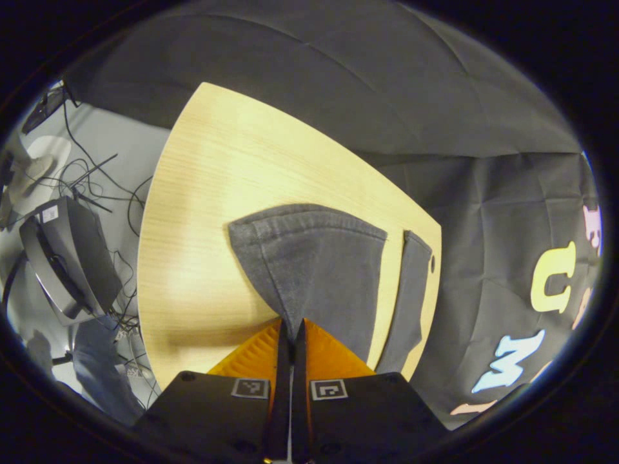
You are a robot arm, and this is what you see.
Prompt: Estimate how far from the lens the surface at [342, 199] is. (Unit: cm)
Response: 26.4 cm.

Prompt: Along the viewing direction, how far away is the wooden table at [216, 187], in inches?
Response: 6.0 in.

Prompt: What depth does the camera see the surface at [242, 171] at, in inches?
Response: 6.7 in.

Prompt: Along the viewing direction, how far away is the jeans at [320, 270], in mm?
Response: 226 mm.

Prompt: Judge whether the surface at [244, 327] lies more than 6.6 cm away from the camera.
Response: Yes.

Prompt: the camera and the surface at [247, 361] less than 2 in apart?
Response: No.

